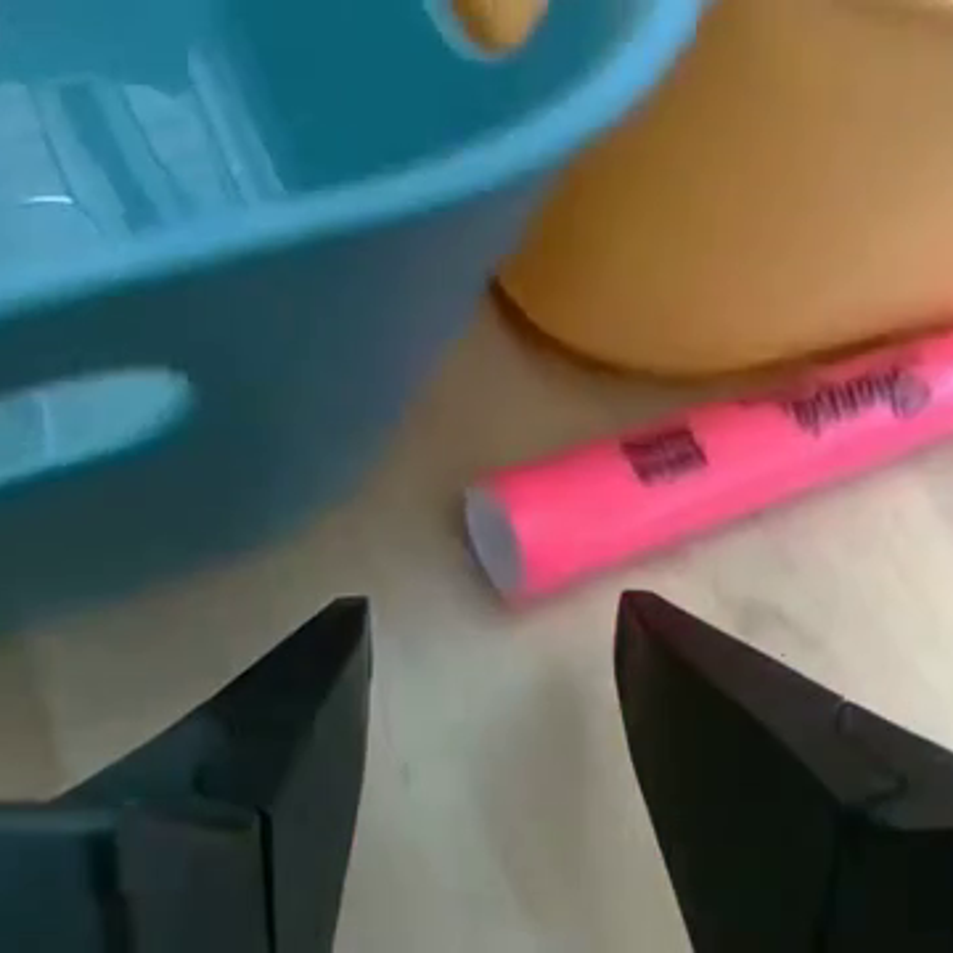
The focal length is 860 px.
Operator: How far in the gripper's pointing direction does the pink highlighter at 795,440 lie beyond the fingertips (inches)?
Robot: 1.0
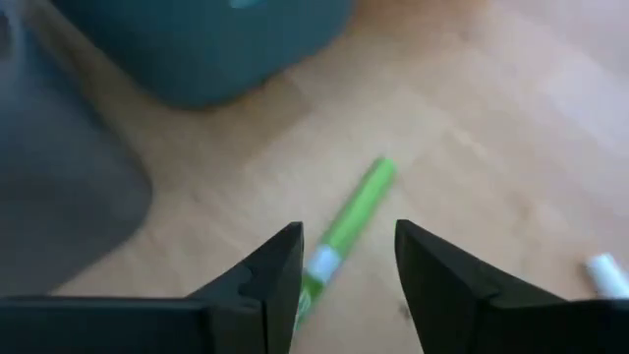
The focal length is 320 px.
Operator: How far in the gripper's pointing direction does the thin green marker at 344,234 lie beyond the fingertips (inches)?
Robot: 0.9
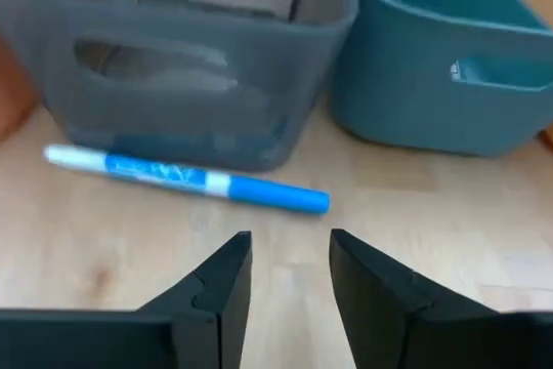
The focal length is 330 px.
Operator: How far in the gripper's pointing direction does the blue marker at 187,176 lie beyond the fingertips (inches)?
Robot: 2.4
